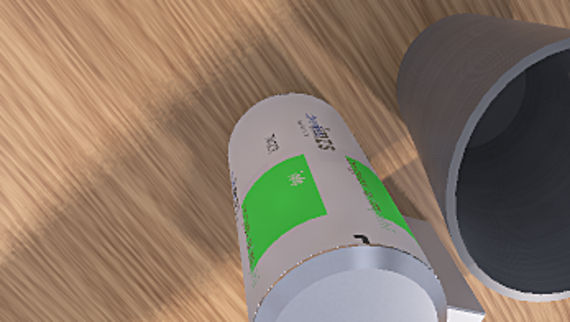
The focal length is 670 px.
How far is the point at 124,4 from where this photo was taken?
0.256 metres

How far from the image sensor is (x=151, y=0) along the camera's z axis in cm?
25.7

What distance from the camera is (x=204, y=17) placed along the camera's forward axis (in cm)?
26.3

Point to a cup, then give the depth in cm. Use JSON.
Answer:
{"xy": [542, 148], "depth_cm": 27.0}

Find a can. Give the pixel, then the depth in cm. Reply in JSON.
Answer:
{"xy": [327, 260], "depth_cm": 15.9}

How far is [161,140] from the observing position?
28.1cm
